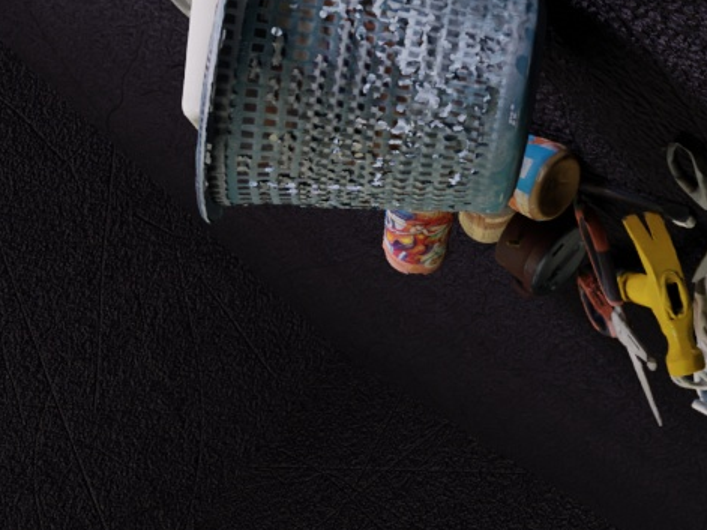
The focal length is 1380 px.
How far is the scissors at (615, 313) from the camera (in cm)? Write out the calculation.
Edge pixels: (576, 205), (662, 426)
True size parallel to the image plane ≈ 20.3 cm
Apparent size = √((662 − 576)² + (426 − 205)²) = 237 px
Distance = focal length × true size ÷ apparent size = 1380 × 20.3 ÷ 237 = 118.2 cm
